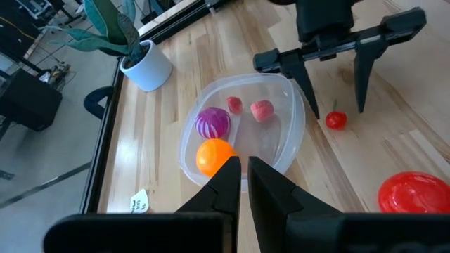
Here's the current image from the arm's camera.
Q: Would getting the orange ball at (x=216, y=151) to the shiny red tomato at (x=415, y=192) involve moving it closer to the camera or farther from the camera?
A: closer
Q: Taking the orange ball as the fixed target, in which direction, right or left, must the shiny red tomato at (x=415, y=192) travel within the frame?
A: left
Q: As seen in this image, should the gripper go up or down to move away from the shiny red tomato at (x=415, y=192)?
A: up
Q: Horizontally in the photo, is the path from the shiny red tomato at (x=415, y=192) to the red fruit at (x=261, y=107) to the right or to the left?
A: left
